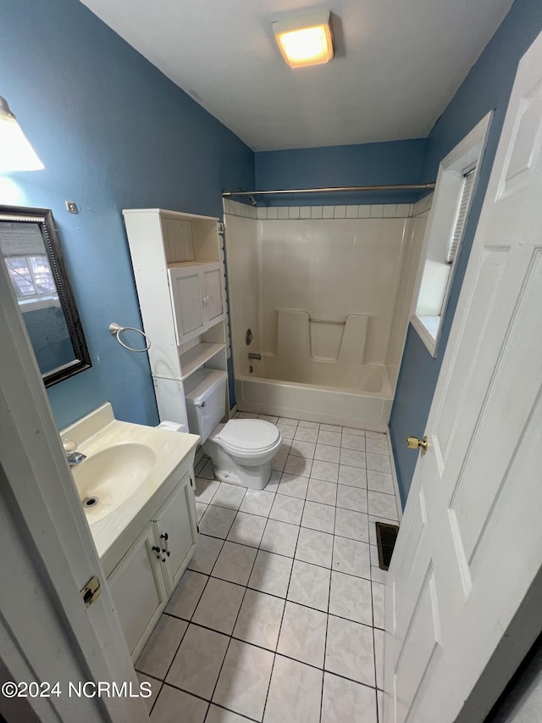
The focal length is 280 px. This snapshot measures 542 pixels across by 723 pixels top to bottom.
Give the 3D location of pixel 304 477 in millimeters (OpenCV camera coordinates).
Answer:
(238, 826, 2012)

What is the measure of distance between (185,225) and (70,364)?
107 centimetres

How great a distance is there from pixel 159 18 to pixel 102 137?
482 millimetres

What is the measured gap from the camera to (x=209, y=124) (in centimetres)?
185

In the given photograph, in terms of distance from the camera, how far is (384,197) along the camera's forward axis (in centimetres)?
249

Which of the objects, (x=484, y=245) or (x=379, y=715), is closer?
(x=484, y=245)

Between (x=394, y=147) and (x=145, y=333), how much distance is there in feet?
8.15

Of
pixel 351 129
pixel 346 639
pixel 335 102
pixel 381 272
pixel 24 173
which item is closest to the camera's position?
pixel 24 173

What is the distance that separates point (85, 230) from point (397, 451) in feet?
7.41

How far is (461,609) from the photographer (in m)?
0.52

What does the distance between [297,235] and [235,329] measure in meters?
1.16

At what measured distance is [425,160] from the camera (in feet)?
7.31

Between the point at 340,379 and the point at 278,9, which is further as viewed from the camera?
the point at 340,379

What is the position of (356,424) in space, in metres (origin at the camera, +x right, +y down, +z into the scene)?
(0.76, 0.56, 2.52)

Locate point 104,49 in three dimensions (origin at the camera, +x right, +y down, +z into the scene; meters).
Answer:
(-0.66, -1.24, 1.13)

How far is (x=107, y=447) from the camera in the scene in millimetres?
1196

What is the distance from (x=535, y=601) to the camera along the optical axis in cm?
36

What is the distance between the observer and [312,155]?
98.7 inches

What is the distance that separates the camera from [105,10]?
1043 mm

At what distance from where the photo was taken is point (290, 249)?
2.87 meters

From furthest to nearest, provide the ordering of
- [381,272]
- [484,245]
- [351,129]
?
[381,272], [351,129], [484,245]

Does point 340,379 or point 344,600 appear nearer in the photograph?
point 344,600

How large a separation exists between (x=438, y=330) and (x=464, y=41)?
3.90ft
